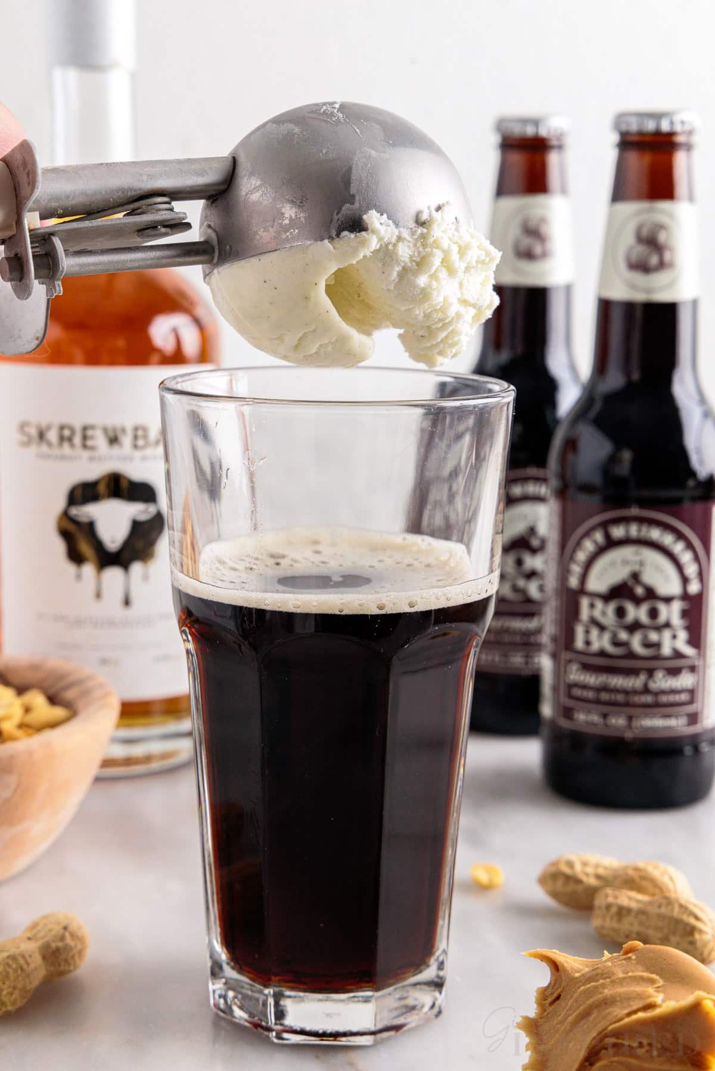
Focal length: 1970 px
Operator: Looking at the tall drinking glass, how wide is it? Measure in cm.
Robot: 7.1 cm
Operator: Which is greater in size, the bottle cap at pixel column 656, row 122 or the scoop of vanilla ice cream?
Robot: the scoop of vanilla ice cream
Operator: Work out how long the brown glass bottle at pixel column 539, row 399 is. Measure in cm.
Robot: 22.2 cm
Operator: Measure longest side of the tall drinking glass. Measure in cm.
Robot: 17.0 cm
